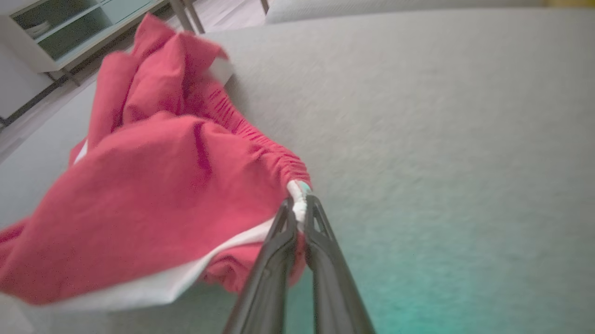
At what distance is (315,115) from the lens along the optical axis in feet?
0.577

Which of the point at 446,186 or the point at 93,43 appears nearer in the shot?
the point at 446,186

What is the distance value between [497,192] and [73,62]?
238.3cm

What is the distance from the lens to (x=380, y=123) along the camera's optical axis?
0.506ft

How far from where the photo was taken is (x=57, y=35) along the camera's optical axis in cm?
147.7

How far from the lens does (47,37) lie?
1.427m

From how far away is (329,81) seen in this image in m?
0.195

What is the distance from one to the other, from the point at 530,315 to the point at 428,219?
0.054m

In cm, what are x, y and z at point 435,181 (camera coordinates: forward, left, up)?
(12.4, -7.5, 0.2)

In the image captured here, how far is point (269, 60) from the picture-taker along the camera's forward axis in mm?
247

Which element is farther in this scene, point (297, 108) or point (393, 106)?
point (297, 108)

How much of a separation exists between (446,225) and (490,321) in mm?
43

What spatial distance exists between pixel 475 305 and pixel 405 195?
0.057 metres

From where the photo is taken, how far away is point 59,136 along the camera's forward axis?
315 mm

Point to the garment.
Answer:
(153, 194)

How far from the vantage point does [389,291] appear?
0.106m

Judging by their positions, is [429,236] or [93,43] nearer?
[429,236]

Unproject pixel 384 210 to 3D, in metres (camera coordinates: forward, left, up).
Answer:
(0.124, -0.047, -0.014)
